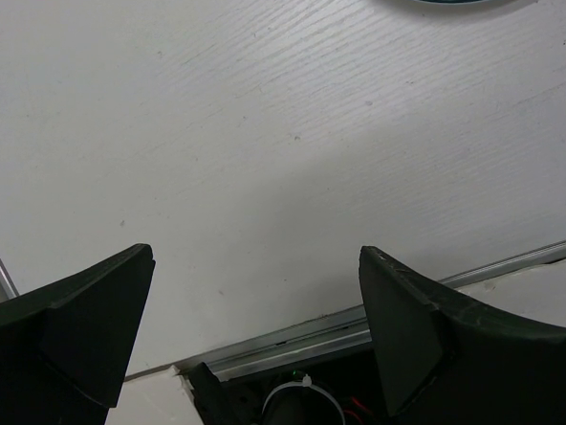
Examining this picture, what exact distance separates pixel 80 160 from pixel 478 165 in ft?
1.02

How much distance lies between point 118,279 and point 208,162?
183 millimetres

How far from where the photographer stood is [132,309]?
0.421 ft

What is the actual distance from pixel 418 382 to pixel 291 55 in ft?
0.74

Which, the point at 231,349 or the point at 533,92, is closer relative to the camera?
the point at 533,92

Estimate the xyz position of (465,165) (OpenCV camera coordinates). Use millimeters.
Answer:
(118, -31, 248)

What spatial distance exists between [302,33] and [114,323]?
0.22 m

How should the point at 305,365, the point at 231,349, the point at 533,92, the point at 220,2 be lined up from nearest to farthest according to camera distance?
1. the point at 533,92
2. the point at 220,2
3. the point at 305,365
4. the point at 231,349

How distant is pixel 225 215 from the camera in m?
0.30

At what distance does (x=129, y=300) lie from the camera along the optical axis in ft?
0.41

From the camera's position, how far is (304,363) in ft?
1.00

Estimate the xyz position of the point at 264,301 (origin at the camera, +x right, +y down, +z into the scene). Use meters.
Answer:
(-0.015, 0.072, 0.305)

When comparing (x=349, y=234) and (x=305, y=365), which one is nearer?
(x=349, y=234)

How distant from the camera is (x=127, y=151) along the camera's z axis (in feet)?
1.00

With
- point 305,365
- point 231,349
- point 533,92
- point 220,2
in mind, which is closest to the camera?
point 533,92

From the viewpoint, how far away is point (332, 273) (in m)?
0.29

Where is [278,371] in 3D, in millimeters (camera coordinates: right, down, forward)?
(-4, 132, 311)

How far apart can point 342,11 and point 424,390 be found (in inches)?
9.16

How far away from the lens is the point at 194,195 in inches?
11.74

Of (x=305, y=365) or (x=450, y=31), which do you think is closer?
(x=450, y=31)

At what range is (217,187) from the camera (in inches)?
11.48

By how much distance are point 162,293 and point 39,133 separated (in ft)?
0.59

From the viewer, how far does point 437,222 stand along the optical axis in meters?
0.26
